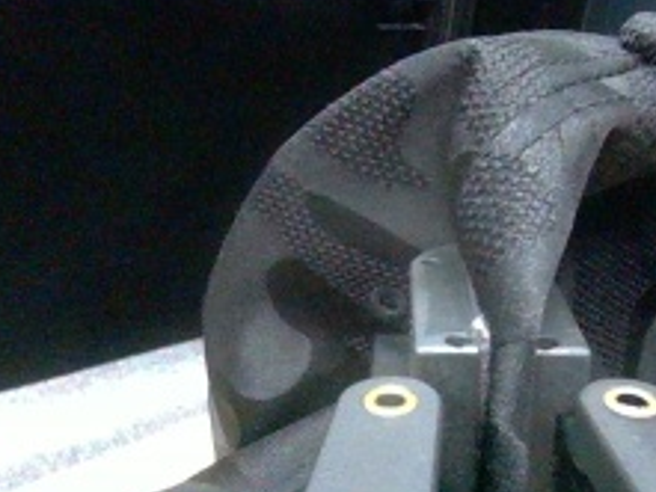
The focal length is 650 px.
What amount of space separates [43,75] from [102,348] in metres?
0.501

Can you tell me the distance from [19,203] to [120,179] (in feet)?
0.523

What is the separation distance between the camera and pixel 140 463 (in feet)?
1.907

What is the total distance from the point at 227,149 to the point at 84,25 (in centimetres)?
32.5

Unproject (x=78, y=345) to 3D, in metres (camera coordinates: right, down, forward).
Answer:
(-0.446, 0.182, 1.222)

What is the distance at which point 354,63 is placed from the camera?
1.373 meters

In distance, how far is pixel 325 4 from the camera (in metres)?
1.257

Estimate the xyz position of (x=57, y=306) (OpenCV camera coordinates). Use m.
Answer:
(-0.461, 0.107, 1.173)

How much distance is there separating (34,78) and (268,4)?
413mm

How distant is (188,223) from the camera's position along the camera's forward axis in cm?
126.6

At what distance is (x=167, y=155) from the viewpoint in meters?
1.191

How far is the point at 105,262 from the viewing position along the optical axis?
1.193 meters

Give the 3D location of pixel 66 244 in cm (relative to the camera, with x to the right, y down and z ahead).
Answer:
(-43.2, -0.1, 114.0)

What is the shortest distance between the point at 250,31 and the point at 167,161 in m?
0.276

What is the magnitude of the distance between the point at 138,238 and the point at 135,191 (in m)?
0.091

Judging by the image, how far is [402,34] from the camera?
1421 mm

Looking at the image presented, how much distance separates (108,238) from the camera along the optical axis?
46.44 inches

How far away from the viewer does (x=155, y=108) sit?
3.752 ft
